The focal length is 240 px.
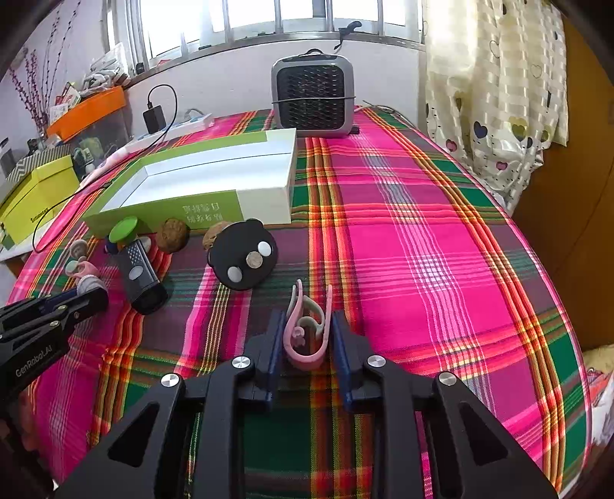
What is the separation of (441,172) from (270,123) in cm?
32.8

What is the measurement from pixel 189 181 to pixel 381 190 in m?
0.225

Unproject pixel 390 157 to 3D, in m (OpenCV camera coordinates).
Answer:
(0.110, -0.129, 0.271)

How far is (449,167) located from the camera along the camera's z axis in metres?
0.257

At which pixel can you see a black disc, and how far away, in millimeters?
(244,259), 142 millimeters

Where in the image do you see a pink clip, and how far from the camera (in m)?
(307, 330), 0.114 m

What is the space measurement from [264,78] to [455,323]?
0.683 meters

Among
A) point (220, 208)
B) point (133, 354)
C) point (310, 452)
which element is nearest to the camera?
point (310, 452)

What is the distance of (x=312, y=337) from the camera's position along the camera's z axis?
0.369 feet

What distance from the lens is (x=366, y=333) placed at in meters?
0.121

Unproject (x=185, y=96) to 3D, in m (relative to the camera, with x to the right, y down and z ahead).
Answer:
(-0.351, -0.475, 0.510)

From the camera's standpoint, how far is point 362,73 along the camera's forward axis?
0.488 metres

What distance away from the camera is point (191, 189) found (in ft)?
0.799

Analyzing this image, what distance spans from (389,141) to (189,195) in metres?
0.294

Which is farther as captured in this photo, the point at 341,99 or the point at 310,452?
the point at 341,99

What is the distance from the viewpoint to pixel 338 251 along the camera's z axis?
0.165 meters

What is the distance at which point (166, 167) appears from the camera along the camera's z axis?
28.6 centimetres

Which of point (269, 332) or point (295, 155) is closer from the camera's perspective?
point (269, 332)

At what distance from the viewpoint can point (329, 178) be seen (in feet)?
0.765

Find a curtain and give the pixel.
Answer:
(495, 88)
